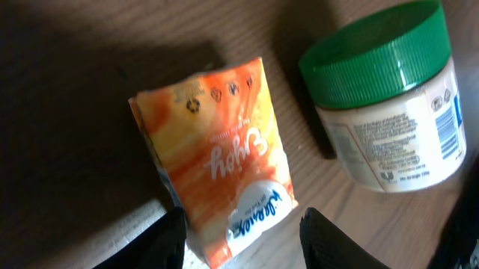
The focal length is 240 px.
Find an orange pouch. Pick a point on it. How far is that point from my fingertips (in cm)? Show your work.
Where the fingertips would meet: at (238, 220), depth ≈ 9.5 cm
Orange pouch: at (205, 116), depth ≈ 8.7 cm
Forward = object depth - fingertip depth = 8.7 - 9.5 = -0.8 cm
Right of the fingertips ≈ -1.2 cm
Down from the fingertips ≈ -4.0 cm
Distance = √(forward² + right² + down²) = √((-0.8)² + (-1.2)² + (-4.0)²) = 4.3 cm
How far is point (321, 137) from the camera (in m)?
0.17
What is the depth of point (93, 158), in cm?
9.4
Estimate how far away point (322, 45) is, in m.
0.14
